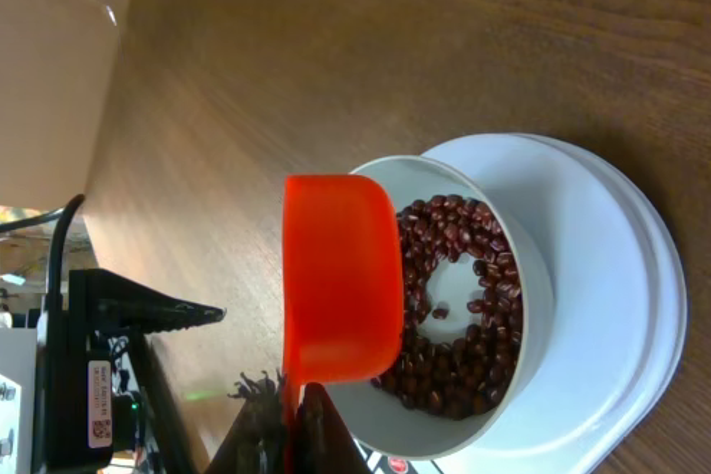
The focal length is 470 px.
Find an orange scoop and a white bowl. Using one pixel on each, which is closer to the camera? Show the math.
Orange scoop: pixel (341, 244), depth: about 10.5 cm
White bowl: pixel (408, 434), depth: about 19.0 cm
Comparison: 10.5 < 19.0
Answer: orange scoop
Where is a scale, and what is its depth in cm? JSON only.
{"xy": [591, 220], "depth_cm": 17.3}
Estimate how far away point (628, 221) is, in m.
0.167
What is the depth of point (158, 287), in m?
0.612
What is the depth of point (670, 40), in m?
0.191
